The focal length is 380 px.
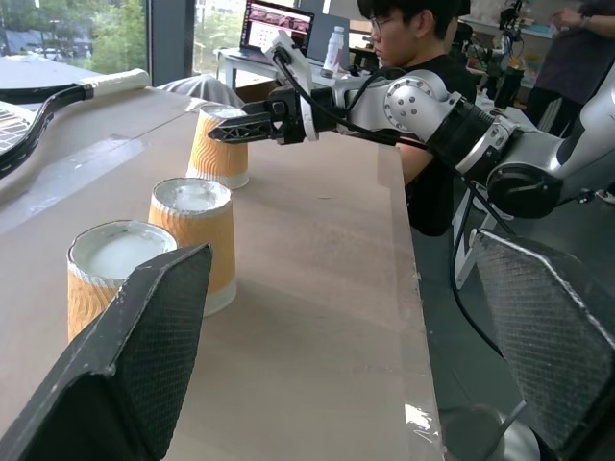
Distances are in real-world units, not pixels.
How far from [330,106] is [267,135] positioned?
0.07 meters

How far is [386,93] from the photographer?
366mm

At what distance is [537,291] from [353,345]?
212mm

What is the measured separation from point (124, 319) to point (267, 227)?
0.32 metres

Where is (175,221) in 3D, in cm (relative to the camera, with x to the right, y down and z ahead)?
(-8.4, -0.7, 23.8)

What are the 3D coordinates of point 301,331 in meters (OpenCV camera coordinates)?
(-0.006, 0.072, 0.275)

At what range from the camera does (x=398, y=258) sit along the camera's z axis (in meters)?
0.38

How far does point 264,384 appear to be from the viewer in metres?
0.23

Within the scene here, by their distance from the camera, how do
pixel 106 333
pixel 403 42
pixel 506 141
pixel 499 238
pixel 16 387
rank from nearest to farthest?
pixel 106 333 < pixel 499 238 < pixel 16 387 < pixel 506 141 < pixel 403 42

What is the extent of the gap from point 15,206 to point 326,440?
32.0cm

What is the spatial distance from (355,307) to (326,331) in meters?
0.04

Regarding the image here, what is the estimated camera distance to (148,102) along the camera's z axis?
63.6cm

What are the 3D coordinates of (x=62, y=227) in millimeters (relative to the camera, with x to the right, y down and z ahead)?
(-207, -4, 316)

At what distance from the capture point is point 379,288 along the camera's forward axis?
0.33m

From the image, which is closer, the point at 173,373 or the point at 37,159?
the point at 173,373

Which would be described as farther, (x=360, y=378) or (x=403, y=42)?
(x=403, y=42)

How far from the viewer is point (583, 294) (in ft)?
0.21

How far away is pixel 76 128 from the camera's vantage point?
1.602ft

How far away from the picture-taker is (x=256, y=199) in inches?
16.76

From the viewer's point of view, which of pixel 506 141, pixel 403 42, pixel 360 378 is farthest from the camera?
pixel 403 42

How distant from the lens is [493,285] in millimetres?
91

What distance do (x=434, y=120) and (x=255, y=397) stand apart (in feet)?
0.94

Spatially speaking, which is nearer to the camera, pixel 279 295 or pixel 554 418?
pixel 554 418
